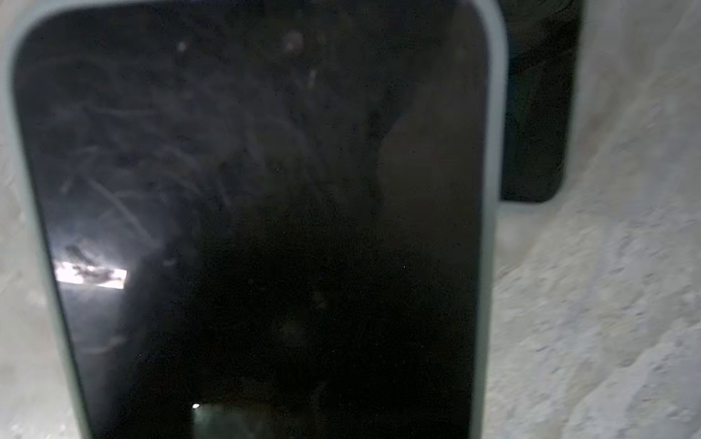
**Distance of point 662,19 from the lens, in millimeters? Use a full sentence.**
Along the camera's viewing axis, point 662,19 is 200 millimeters out.

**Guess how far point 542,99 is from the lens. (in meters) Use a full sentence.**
The distance from the camera to point 542,99 is 0.181 meters.

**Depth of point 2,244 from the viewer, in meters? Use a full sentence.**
The estimated depth of point 2,244 from the camera is 0.155 meters.

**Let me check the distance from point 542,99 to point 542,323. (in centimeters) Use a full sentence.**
From point 542,99 to point 542,323 it is 8.4 centimeters.

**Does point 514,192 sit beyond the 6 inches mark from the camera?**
Yes

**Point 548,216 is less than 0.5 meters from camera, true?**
Yes

